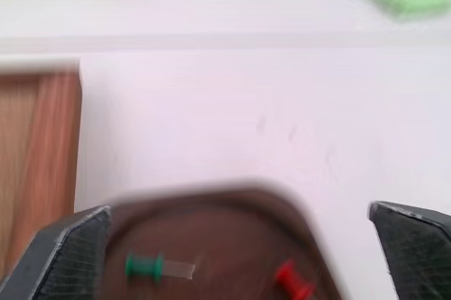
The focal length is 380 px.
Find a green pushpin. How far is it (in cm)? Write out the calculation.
Pixel: (143, 266)
Edges: (125, 267), (193, 269)
Size in pixels = √((193 - 125)² + (269 - 267)²) = 68 px
True size ≈ 2.4 cm
Depth = focal length × true size / size in pixels = 380 × 2.4 / 68 = 13.4 cm
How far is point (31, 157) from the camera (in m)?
0.155
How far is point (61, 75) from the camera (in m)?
0.190
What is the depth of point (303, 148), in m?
0.195
